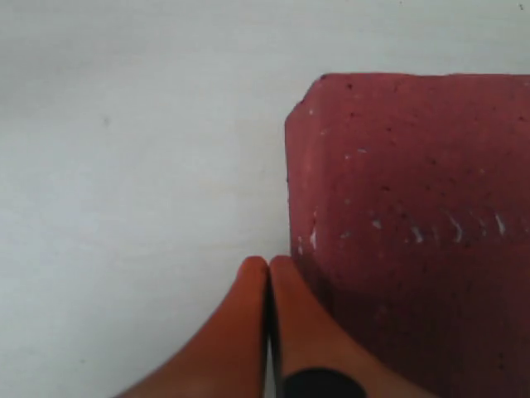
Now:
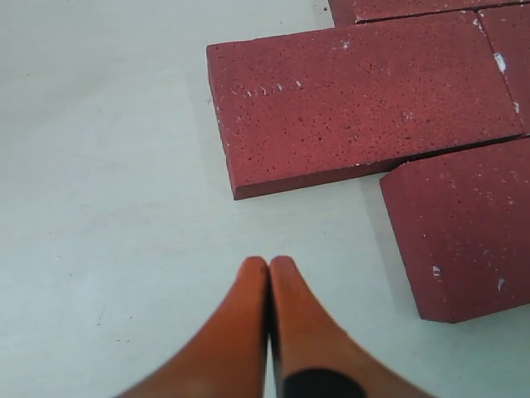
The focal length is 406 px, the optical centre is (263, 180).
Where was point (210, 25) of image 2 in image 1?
out of view
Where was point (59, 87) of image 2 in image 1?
[30, 44]
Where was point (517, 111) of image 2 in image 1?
out of view
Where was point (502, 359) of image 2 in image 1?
out of view
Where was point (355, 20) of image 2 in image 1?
out of view
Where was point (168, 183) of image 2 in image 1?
hidden
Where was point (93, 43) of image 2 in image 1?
out of view
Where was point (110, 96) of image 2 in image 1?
[142, 92]
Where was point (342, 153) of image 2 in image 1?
out of view
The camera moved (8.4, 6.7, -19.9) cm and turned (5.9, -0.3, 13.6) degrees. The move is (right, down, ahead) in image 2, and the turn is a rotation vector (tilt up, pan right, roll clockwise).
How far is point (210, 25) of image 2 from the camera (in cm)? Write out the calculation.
In image 1: out of view, so can't triangulate
Depth by eye: about 38.5 cm
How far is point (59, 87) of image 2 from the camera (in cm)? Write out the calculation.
In image 1: (30, 44)
Lens distortion: small
Without the rotation = (30, 44) rotated by (-5.9, 0.3, -13.6) degrees = (18, 145)
Parallax in y = 145 - 87 = 58 px
Pixels from centre = 145 - 180 = -35 px
Depth = (focal length * move down - pixels from centre * move ahead) / parallax = (406 * 6.7 - (-35) * (-19.9)) / 58 = (2720.2 - 696.5) / 58 = 2023.7 / 58 = 34.9 cm
